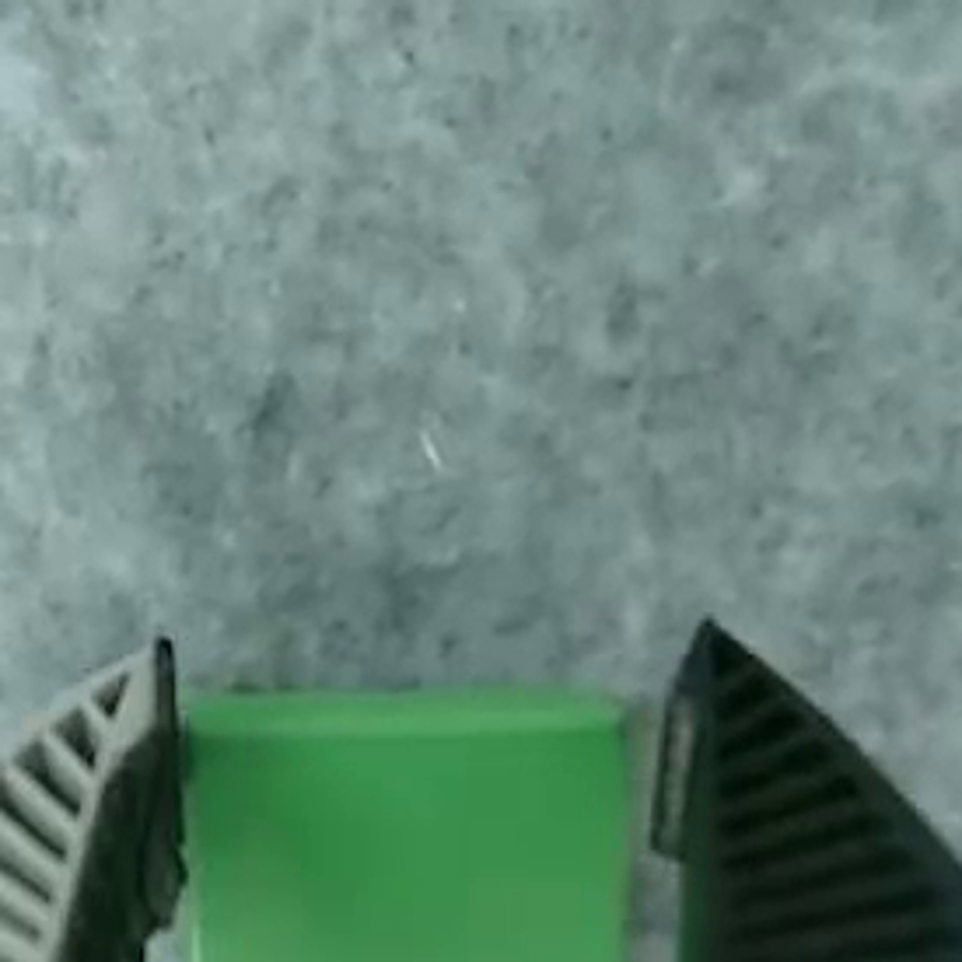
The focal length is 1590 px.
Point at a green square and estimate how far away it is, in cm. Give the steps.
Pixel: (407, 897)
Opposite edges: (195, 921), (622, 917)
Apparent size = sqrt((622 - 195)^2 + (921 - 917)^2) = 427 px
Physical size ≈ 3.4 cm
Distance = focal length * physical size / apparent size = 1590 * 3.4 / 427 = 12.7 cm
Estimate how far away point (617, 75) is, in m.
0.133
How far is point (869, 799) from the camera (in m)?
0.110
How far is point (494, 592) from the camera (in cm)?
13.6
